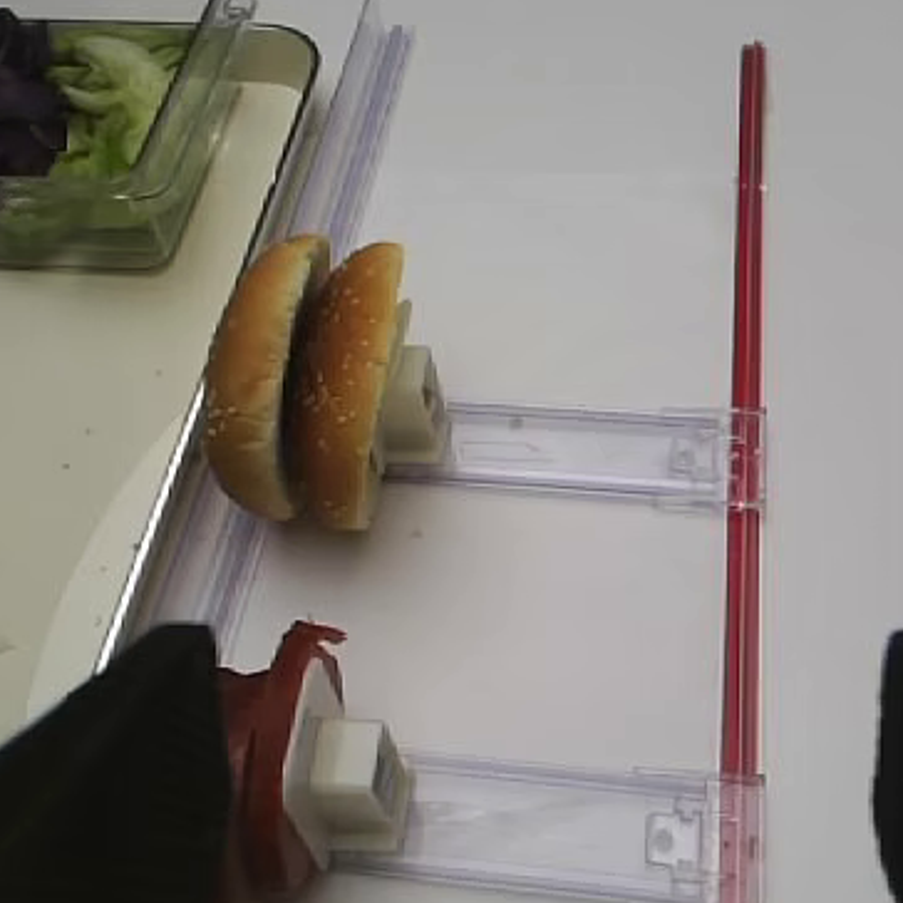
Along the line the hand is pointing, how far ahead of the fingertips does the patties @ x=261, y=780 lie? Estimated 138 mm.
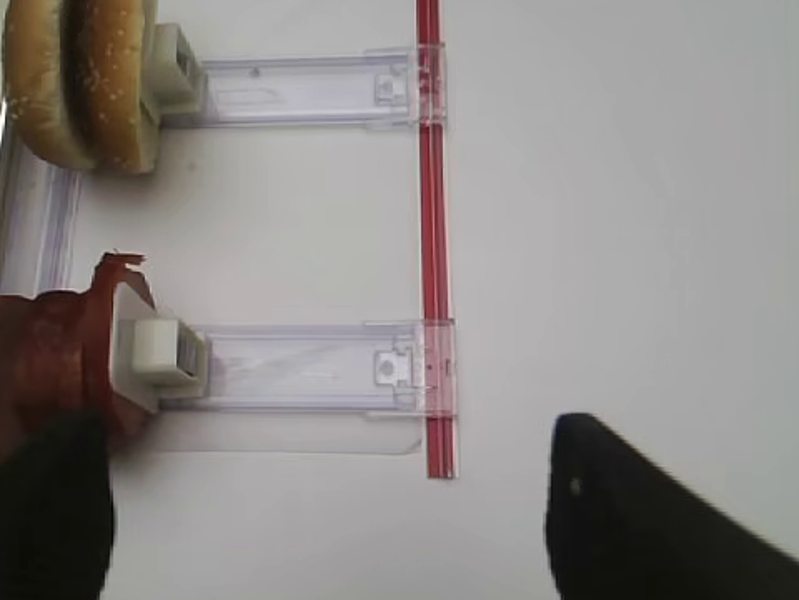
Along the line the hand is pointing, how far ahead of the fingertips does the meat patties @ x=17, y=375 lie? Estimated 145 mm.
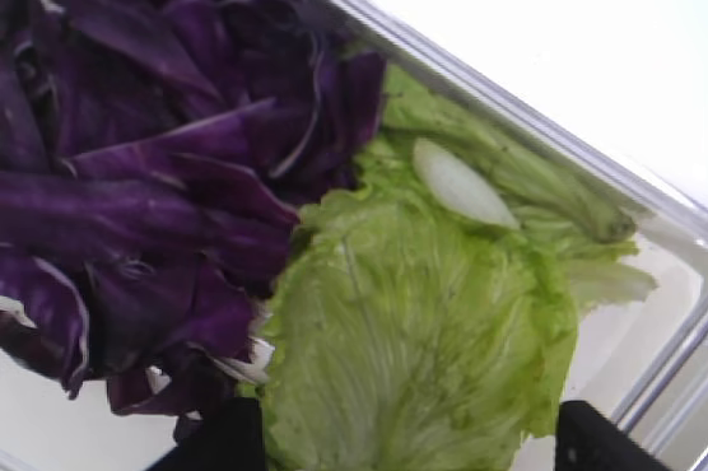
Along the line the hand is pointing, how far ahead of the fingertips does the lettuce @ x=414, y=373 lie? Estimated 35 mm.
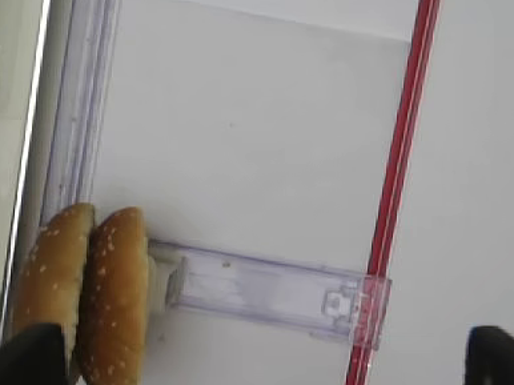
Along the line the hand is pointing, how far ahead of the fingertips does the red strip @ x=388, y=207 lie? Estimated 220 mm.
